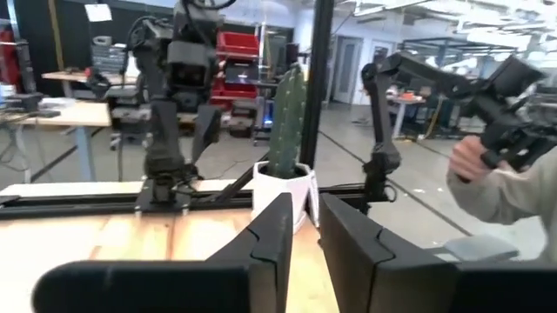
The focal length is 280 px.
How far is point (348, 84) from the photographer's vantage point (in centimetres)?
562.1

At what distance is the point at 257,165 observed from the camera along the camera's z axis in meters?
0.664

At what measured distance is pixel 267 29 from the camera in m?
4.666

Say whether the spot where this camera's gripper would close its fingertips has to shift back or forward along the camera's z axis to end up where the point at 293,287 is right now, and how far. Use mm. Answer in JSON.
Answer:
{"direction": "forward", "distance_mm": 393}

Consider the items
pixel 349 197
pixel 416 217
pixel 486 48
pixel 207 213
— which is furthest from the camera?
pixel 486 48

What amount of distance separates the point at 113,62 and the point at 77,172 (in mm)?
2061

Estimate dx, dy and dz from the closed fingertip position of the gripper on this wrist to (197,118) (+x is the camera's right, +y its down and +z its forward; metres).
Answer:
(-0.112, -0.069, 0.235)

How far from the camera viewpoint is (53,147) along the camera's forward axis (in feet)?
10.329

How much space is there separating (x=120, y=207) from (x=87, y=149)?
1.774m

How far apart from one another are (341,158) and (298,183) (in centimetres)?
333.2

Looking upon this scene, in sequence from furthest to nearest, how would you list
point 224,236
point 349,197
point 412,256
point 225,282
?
point 349,197, point 224,236, point 412,256, point 225,282

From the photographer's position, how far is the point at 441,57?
5.205 m

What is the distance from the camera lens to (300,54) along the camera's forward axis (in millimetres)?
4539

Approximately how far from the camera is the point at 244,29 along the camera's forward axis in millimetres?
4532

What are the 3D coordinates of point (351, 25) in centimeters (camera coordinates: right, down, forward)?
(133.7, -254.0, 532.8)

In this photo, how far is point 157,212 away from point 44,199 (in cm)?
26.8

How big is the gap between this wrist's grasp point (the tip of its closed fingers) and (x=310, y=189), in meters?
0.604

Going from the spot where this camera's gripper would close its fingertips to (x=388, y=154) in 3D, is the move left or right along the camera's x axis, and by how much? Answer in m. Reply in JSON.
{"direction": "right", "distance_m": 0.288}

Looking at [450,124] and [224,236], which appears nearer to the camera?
[224,236]

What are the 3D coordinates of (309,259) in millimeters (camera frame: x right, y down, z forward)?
(59, 206, 579)

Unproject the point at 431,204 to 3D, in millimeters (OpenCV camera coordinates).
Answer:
(1491, 452, 2778)

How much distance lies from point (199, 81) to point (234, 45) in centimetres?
428.1

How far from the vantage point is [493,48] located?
4980mm

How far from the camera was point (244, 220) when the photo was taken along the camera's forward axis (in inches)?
27.43

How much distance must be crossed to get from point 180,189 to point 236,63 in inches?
154.63

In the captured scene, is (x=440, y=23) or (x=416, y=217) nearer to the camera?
(x=416, y=217)

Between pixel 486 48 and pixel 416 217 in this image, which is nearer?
pixel 416 217
